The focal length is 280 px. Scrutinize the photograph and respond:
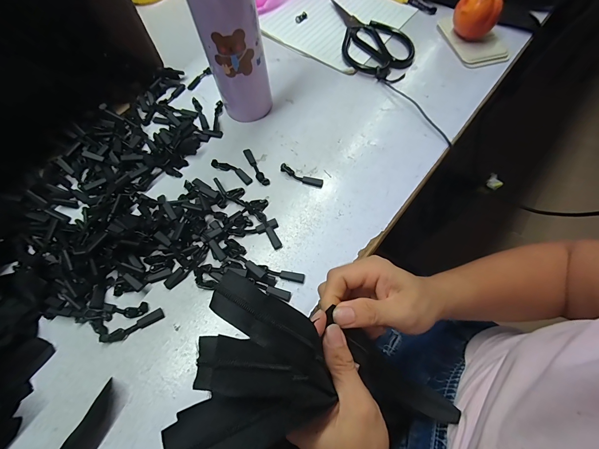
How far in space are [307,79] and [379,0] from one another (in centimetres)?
21.1

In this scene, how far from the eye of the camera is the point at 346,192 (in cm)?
32.3

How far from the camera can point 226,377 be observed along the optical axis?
132mm

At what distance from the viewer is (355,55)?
1.391 feet

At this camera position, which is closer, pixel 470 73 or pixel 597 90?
pixel 470 73

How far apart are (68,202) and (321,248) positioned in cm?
29.3

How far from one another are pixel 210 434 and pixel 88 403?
194mm

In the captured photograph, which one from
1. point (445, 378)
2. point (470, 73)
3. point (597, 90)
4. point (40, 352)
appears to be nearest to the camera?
point (40, 352)

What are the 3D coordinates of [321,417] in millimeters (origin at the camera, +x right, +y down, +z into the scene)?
(13, 115, 169)

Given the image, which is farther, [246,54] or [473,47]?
[473,47]

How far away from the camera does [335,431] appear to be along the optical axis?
172 mm

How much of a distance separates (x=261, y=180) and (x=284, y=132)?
3.07 inches

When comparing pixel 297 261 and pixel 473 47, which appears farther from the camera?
pixel 473 47

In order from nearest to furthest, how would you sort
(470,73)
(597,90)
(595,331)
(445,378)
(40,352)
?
(595,331) < (40,352) < (445,378) < (470,73) < (597,90)

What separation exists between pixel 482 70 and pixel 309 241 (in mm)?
347

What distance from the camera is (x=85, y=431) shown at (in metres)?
0.239

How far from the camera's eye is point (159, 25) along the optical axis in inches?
18.70

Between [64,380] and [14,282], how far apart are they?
0.357ft

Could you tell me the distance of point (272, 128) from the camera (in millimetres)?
368

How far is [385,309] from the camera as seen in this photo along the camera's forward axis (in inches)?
8.37

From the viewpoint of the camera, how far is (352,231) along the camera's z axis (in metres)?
0.303

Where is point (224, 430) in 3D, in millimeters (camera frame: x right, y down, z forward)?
(-34, 94, 130)

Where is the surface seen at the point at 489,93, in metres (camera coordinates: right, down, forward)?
(0.250, -0.172, 0.374)
